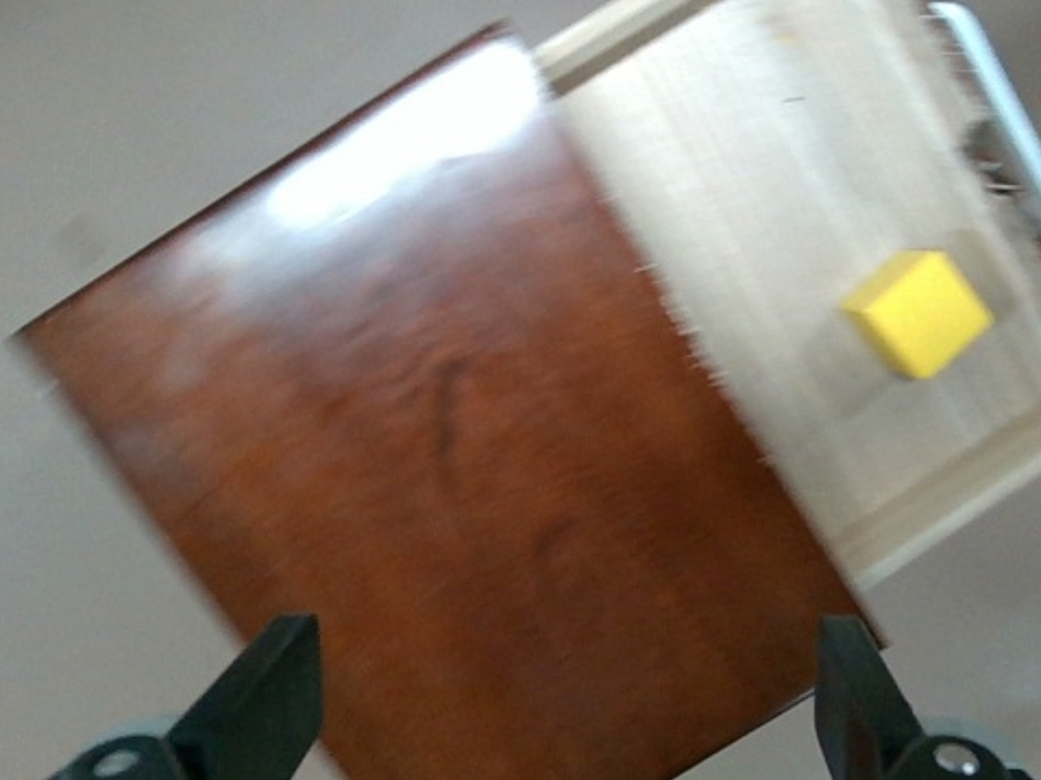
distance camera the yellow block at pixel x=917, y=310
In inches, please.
Approximately 17.5 in.
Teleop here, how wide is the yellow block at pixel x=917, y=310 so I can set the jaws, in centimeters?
Around 5.9 cm across.
